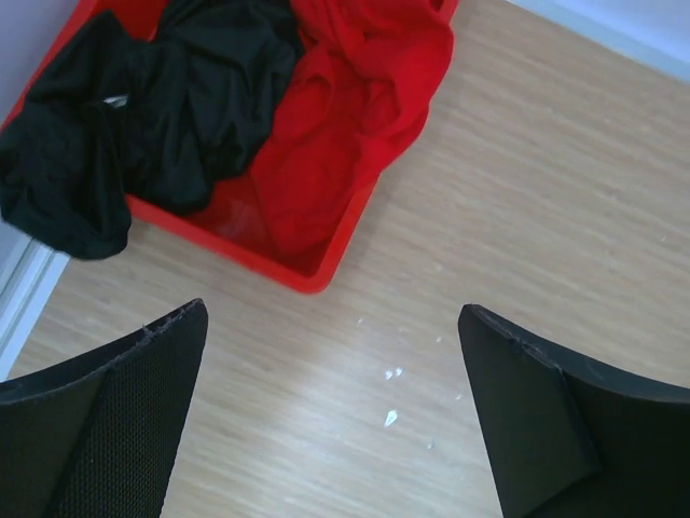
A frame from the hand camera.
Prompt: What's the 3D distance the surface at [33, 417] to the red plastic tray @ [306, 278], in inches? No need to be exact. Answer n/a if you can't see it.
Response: 11 inches.

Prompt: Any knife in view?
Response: No.

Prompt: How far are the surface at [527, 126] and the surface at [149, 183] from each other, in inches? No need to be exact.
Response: 15 inches.

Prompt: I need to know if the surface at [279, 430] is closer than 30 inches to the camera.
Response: Yes.

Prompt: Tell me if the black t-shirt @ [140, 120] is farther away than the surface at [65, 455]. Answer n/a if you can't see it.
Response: Yes.

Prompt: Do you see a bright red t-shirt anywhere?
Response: Yes.

